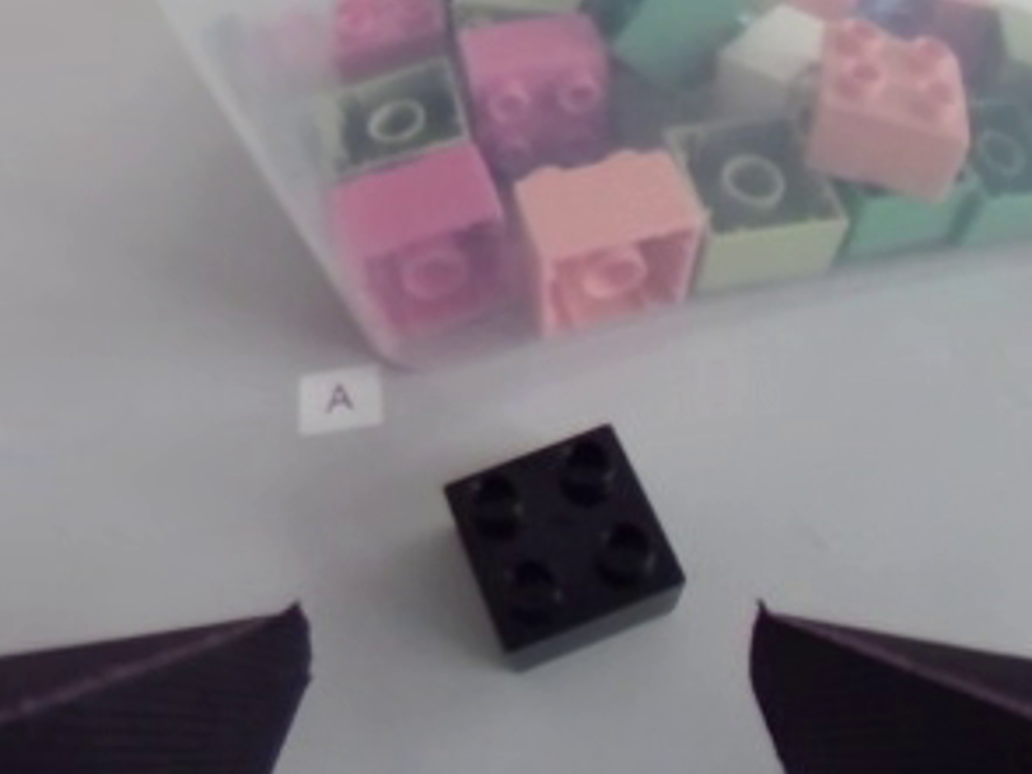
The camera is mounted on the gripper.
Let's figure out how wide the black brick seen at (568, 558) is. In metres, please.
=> 0.032
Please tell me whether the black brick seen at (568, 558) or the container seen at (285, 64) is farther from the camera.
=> black brick
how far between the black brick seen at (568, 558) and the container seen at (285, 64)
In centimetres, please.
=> 8.5
